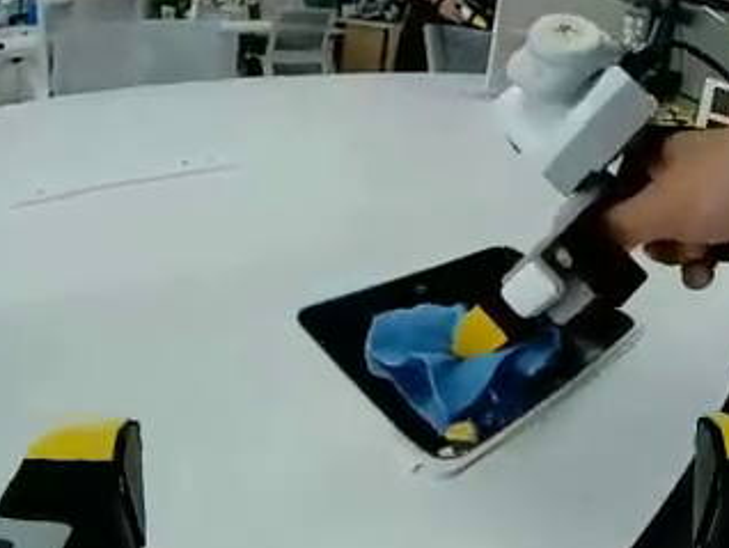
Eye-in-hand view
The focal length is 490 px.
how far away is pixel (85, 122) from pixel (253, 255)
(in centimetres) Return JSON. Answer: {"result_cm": 59.6}
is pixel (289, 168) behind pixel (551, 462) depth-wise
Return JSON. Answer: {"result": true}
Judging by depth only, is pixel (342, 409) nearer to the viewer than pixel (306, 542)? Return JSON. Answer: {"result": false}
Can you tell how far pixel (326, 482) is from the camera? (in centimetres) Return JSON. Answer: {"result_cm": 23.8}
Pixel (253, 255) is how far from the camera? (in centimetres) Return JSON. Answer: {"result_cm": 42.6}
